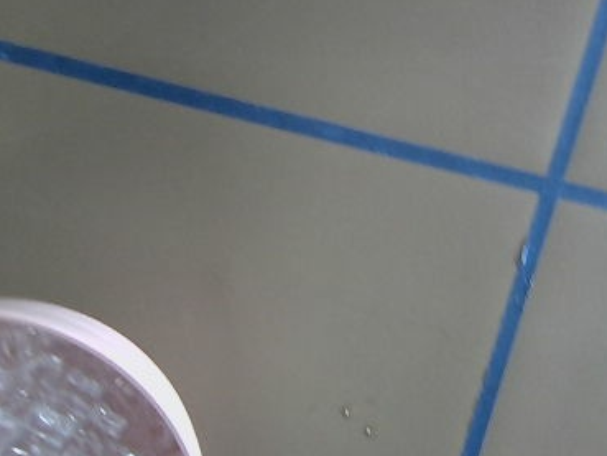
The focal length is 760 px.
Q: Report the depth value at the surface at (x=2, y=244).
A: 0.406 meters
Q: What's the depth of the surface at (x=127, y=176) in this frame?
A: 0.399 meters
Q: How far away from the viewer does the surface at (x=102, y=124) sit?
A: 0.394 meters
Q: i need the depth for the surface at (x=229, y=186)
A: 0.399 meters
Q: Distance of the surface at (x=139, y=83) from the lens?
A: 0.389 meters
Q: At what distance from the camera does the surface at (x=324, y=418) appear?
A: 0.425 meters
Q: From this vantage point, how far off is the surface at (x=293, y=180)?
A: 0.398 meters
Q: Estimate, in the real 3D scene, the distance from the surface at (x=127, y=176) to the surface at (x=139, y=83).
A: 0.048 meters
